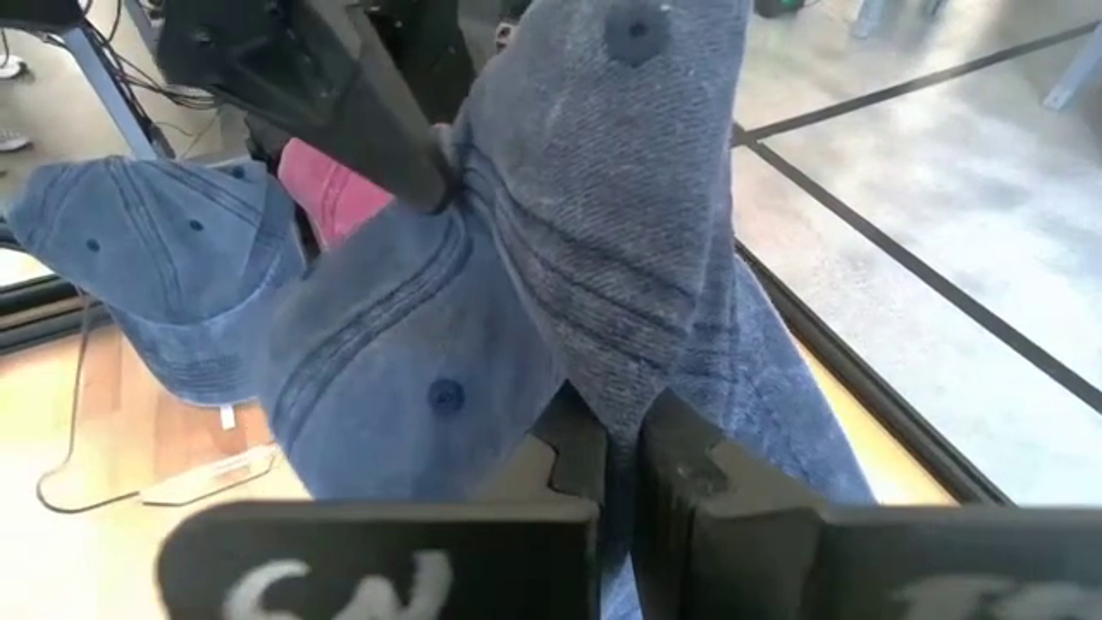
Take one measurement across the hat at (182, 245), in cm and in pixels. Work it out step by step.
Physical size ~ 17.5 cm
Edge pixels: (113, 315), (262, 165)
Size in pixels = sqrt((262 - 113)**2 + (315 - 165)**2) = 211 px
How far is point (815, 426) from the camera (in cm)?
12.0
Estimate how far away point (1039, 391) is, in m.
1.59
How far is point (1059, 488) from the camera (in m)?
1.40
